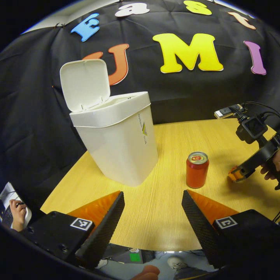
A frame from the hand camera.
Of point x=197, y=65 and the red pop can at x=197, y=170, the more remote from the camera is point x=197, y=65.
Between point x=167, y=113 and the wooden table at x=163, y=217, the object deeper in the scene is point x=167, y=113.
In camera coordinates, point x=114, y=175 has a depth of 0.391 m.
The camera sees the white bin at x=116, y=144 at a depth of 0.291 m.
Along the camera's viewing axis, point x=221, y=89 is 0.519 m out.
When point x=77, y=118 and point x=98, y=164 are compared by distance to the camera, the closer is point x=77, y=118.
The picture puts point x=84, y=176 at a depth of 0.469 m.
